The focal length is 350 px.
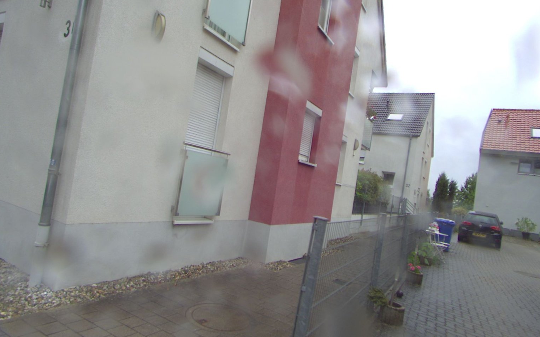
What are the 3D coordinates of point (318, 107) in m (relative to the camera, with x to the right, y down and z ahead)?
(1.10, -1.33, 7.90)

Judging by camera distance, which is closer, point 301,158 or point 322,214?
point 301,158

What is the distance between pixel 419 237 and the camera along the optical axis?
29.2ft

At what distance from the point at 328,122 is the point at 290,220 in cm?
266

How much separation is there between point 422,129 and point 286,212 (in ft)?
67.0

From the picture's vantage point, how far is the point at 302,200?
25.2 ft

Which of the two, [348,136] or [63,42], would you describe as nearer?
[63,42]

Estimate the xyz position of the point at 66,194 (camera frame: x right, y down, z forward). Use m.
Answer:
(-2.23, 0.28, 3.79)

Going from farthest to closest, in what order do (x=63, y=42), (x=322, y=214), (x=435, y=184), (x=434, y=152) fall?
(x=435, y=184), (x=434, y=152), (x=322, y=214), (x=63, y=42)

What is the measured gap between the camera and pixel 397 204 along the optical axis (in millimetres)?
21087

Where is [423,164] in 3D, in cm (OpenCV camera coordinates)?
(1234, -33, 2812)

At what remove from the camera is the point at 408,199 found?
23.8m

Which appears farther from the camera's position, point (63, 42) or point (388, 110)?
point (388, 110)

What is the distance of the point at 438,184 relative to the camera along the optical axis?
34032mm

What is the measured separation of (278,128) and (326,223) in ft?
11.2

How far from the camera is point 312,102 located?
756 centimetres

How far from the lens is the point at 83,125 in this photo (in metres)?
3.80

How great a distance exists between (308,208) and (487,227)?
39.6ft

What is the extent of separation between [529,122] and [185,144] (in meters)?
31.1

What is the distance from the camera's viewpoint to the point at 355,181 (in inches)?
500

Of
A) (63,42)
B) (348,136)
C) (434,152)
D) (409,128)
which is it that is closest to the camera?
(63,42)

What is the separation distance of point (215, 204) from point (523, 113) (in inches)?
1255

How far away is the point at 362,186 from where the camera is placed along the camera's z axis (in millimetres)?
14276
